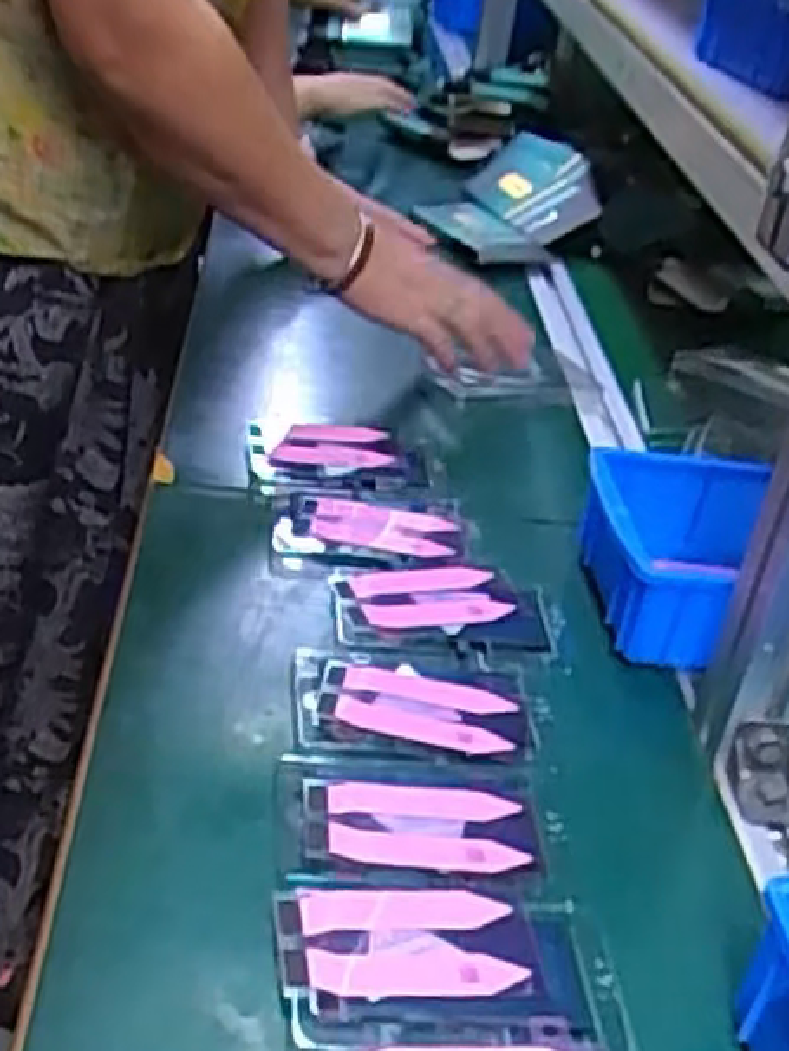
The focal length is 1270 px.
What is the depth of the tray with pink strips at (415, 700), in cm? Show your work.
Edges: (293, 700), (533, 718)
Actual size ≈ 11.8 cm
Apparent size = √((533 − 293)² + (718 − 700)²) = 241 px
Distance from the camera = focal length × actual size / apparent size = 1270 × 11.8 / 241 = 62.2 cm
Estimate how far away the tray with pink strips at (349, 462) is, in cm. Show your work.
Edges: (246, 460), (424, 460)
Actual size ≈ 11.8 cm
Apparent size = 424 − 246 = 178 px
Distance from the camera = focal length × actual size / apparent size = 1270 × 11.8 / 178 = 84.2 cm
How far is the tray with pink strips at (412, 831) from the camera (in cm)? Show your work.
Edges: (283, 815), (543, 834)
Actual size ≈ 11.5 cm
Apparent size = √((543 − 283)² + (834 − 815)²) = 261 px
Distance from the camera = focal length × actual size / apparent size = 1270 × 11.5 / 261 = 56.0 cm
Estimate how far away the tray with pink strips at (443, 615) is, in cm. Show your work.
Edges: (331, 601), (547, 614)
Actual size ≈ 12.0 cm
Apparent size = √((547 − 331)² + (614 − 601)²) = 216 px
Distance from the camera = focal length × actual size / apparent size = 1270 × 12.0 / 216 = 70.6 cm
